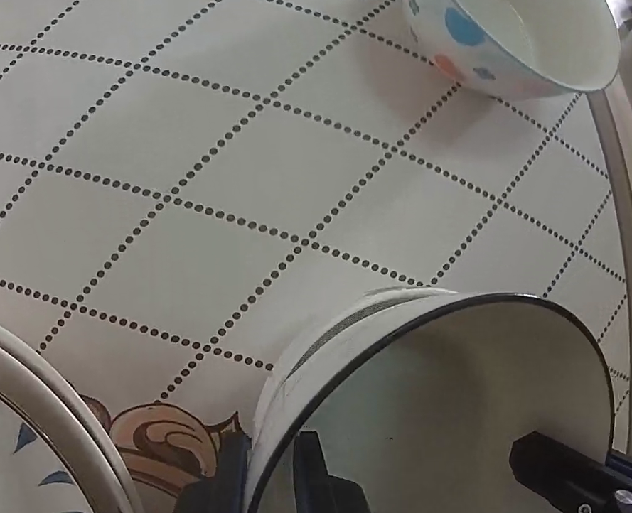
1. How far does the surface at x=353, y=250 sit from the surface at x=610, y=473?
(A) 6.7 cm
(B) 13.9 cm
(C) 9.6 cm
(B) 13.9 cm
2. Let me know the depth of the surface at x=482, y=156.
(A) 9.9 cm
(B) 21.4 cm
(B) 21.4 cm
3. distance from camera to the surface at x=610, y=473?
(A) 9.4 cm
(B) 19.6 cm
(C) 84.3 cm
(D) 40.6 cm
(A) 9.4 cm
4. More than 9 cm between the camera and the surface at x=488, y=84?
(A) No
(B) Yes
(B) Yes
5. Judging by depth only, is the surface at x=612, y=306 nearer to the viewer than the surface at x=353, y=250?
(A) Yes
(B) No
(B) No
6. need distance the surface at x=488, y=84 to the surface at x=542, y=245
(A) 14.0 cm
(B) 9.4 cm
(B) 9.4 cm
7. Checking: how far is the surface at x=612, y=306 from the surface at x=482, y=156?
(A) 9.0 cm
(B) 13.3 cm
(B) 13.3 cm
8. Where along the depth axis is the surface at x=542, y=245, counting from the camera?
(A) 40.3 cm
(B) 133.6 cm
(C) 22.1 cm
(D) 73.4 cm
(C) 22.1 cm
